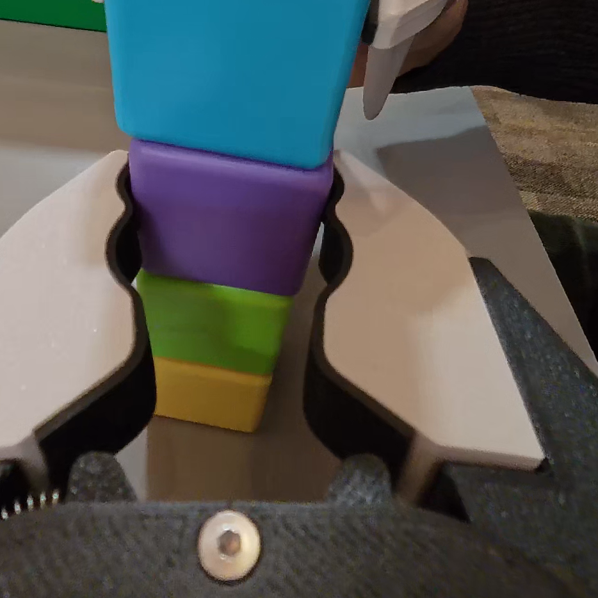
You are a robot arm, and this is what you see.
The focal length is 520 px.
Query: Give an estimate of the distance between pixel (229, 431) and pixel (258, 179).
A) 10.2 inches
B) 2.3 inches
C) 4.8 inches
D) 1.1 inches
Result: C) 4.8 inches
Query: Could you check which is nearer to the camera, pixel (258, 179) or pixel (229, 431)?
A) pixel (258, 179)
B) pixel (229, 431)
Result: A) pixel (258, 179)
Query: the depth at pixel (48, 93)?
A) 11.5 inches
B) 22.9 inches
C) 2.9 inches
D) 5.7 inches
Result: A) 11.5 inches
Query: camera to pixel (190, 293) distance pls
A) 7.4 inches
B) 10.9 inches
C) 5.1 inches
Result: C) 5.1 inches
